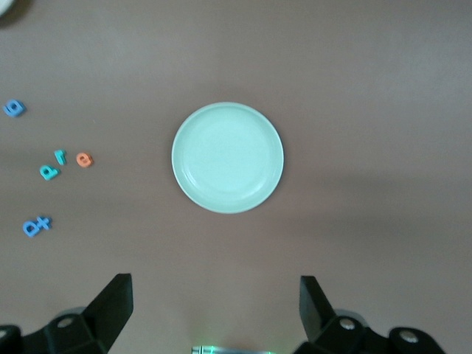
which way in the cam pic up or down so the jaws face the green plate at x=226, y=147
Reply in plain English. Should be up.
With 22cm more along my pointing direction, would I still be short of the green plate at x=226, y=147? Yep
